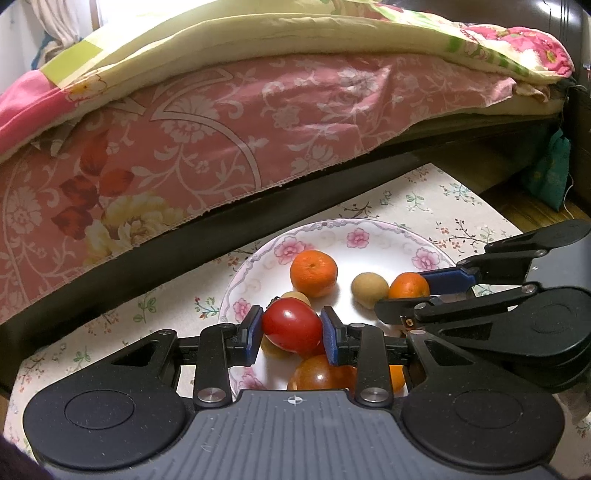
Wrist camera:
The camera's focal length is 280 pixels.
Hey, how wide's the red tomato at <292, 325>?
33 millimetres
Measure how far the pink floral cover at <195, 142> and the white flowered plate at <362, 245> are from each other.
162 millimetres
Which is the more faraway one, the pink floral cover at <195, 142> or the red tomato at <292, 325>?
the pink floral cover
